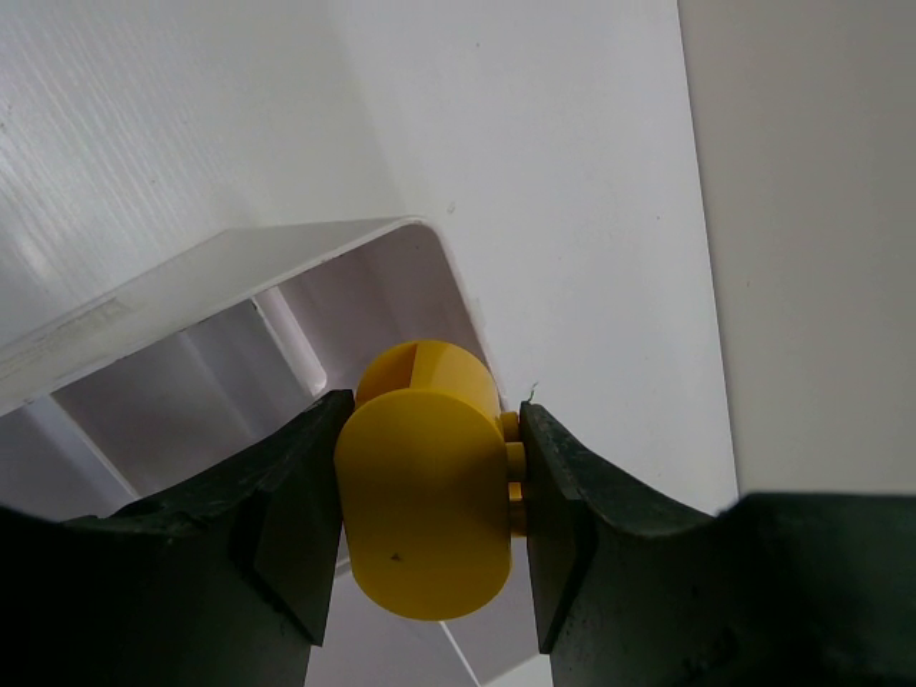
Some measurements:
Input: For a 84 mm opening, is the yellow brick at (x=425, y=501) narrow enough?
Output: yes
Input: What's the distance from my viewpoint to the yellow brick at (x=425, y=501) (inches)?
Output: 4.7 in
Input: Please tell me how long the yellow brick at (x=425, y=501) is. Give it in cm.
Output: 6.6 cm
